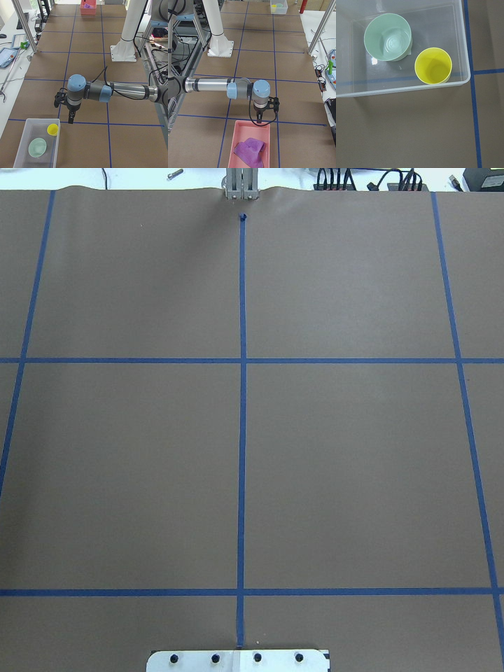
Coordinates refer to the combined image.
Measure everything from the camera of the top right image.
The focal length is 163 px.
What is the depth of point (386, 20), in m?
0.413
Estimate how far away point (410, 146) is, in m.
0.399
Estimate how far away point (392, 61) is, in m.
0.432
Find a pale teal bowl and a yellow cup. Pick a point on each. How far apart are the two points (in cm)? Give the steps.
Pale teal bowl: pixel (388, 36), depth ≈ 43.9 cm
Yellow cup: pixel (433, 65), depth ≈ 40.9 cm
Offset in the image plane ≈ 14.8 cm
Depth offset = 43.9 − 40.9 = 3.0 cm
Total distance = √(offset in the image plane² + depth offset²) = √(14.8² + 3.0²) = 15.1 cm
